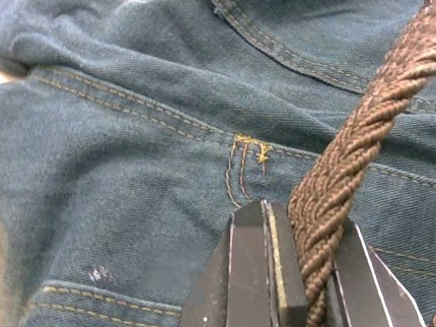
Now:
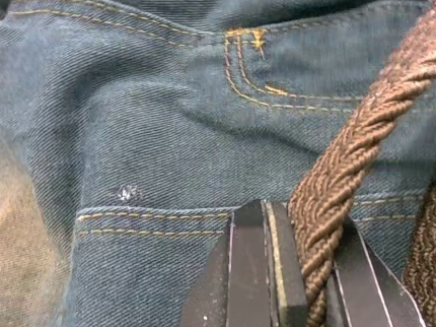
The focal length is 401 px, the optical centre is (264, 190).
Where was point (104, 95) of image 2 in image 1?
[105, 175]
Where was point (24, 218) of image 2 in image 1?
out of view
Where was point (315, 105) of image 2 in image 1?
hidden
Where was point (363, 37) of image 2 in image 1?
hidden
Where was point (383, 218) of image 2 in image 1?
out of view
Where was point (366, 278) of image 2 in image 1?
on the gripper
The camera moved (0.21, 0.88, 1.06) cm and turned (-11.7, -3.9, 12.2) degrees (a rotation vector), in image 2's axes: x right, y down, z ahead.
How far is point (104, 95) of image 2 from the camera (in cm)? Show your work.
Match in image 1: (105, 175)
Lens distortion: small
Without the rotation = (105, 175) rotated by (11.7, 3.9, -12.2) degrees = (125, 125)
Parallax in y = 125 - 95 = 30 px
Pixels from centre = 125 - 190 = -65 px
Depth = (focal length * move down - pixels from centre * move ahead) / parallax = (401 * 0.88 - (-65) * 1.06) / 30 = (352.88 - (-68.9)) / 30 = 421.78 / 30 = 14.1 cm
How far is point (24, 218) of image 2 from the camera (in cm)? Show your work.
Match in image 1: out of view, so can't triangulate
Depth ≈ 15.3 cm
